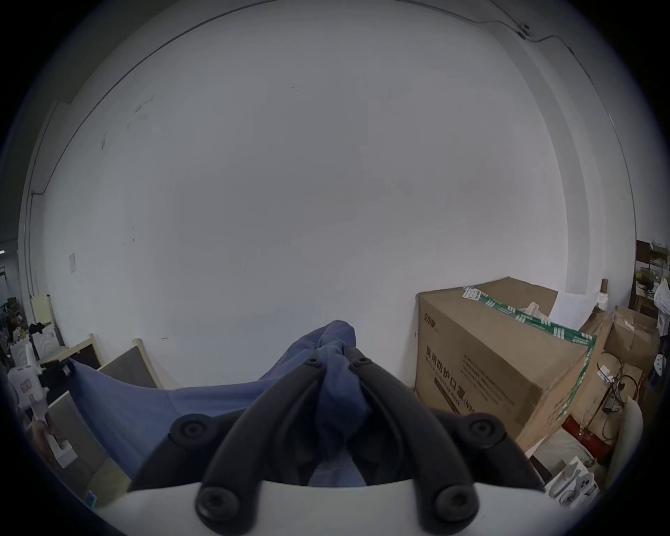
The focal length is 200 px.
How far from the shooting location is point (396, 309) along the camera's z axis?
2.526 feet

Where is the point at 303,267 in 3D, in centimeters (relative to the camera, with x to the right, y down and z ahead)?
(-11.9, -0.3, 73.3)

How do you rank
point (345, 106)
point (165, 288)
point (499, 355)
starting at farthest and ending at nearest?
point (165, 288) → point (345, 106) → point (499, 355)

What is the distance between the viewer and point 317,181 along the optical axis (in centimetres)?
68.7

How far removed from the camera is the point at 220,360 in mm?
778

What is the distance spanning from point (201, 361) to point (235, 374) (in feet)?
0.64

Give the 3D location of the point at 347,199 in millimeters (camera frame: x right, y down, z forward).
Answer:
(45, -252, 700)

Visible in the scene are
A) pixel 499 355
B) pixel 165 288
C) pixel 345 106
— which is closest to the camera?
pixel 499 355

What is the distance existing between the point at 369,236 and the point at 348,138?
15.51 inches

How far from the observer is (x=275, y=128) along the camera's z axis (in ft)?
2.12

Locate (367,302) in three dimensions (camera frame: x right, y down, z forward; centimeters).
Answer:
(12.7, 13.4, 76.1)

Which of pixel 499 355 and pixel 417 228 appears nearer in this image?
pixel 499 355

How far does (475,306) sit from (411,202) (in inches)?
17.68

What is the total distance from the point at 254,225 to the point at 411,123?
77.0 cm

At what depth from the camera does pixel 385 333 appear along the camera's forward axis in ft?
2.57

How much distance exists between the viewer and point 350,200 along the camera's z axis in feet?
2.30

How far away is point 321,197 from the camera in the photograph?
2.285ft

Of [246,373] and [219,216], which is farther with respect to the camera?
[246,373]

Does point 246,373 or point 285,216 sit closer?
point 285,216

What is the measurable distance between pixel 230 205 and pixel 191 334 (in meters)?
0.64

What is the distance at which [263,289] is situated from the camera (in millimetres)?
739

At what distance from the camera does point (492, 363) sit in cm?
31.6

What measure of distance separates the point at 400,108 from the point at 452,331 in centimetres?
87.9
